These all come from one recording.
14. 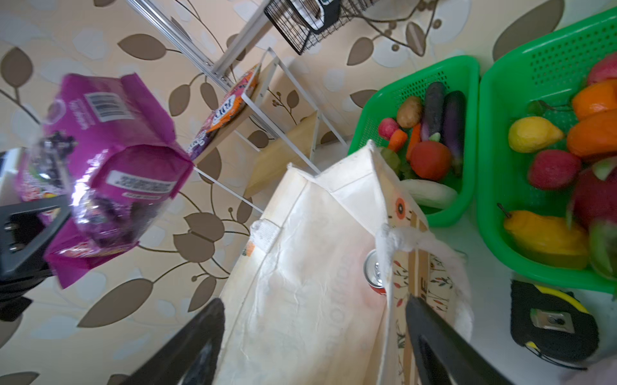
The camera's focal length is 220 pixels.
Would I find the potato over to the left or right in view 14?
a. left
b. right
b
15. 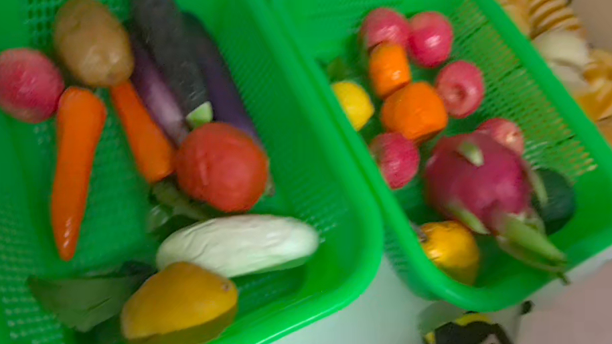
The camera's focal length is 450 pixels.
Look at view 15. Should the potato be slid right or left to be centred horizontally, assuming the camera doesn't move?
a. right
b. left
a
